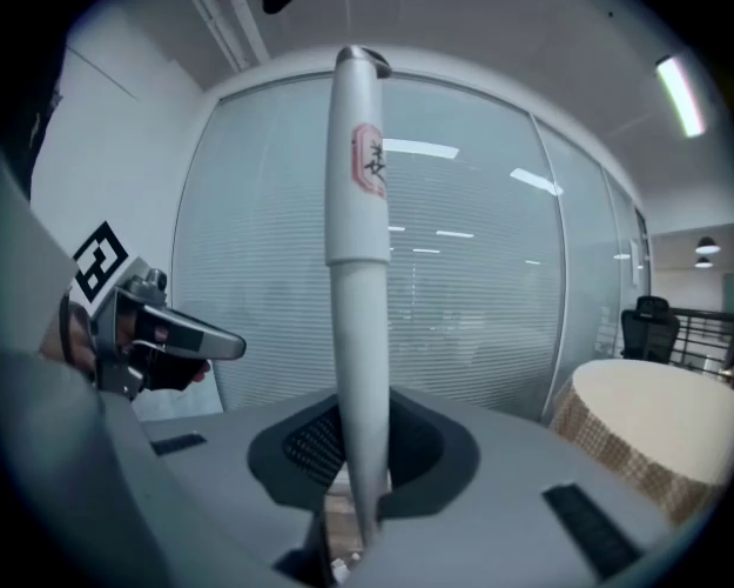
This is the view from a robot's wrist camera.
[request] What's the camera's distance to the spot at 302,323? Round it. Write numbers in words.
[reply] Seventy centimetres
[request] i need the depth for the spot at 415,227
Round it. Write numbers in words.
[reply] Sixty-eight centimetres
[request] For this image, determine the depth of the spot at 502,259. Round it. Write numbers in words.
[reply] Sixty-eight centimetres
